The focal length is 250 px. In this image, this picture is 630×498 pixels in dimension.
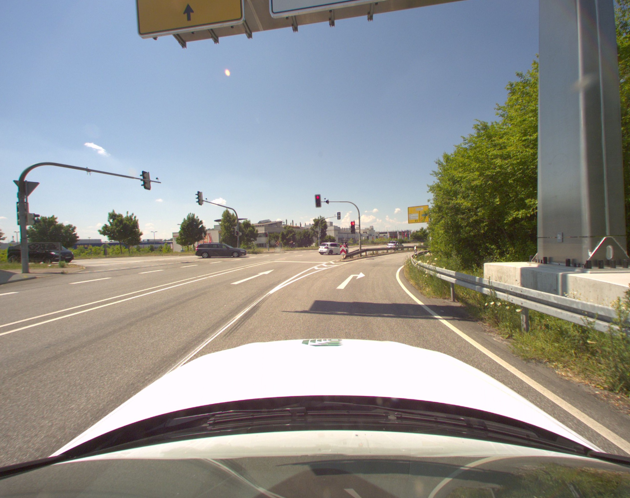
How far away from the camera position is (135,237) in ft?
178

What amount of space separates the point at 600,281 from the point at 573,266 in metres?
1.02

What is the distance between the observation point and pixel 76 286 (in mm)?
8603

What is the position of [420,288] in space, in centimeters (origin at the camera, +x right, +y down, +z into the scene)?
(349, 128, 815)

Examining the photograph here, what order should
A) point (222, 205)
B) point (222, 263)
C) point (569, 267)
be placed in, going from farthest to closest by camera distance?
point (222, 205) > point (222, 263) > point (569, 267)

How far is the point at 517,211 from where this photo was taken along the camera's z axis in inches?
321

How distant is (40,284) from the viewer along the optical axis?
29.3ft

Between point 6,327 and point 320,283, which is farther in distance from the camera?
point 320,283

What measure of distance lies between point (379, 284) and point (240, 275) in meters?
6.00

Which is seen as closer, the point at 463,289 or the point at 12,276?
the point at 463,289

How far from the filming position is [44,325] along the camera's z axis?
179 inches

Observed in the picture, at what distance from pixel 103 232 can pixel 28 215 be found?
38554 millimetres

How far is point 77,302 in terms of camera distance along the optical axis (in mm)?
6244

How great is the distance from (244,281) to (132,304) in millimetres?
4002

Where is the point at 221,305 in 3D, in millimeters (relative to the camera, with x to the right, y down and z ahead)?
(-2265, 1341, 6000)

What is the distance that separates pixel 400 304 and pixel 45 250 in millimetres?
22311

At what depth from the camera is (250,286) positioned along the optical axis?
8.46 m

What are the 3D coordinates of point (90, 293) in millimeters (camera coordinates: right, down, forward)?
(-6506, 1271, 7281)

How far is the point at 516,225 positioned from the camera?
29.8 feet

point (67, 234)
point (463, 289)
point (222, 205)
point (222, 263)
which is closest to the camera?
point (463, 289)

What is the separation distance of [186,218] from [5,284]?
4487cm

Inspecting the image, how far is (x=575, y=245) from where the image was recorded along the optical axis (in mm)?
5048

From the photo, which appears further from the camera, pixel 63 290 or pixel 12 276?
pixel 12 276
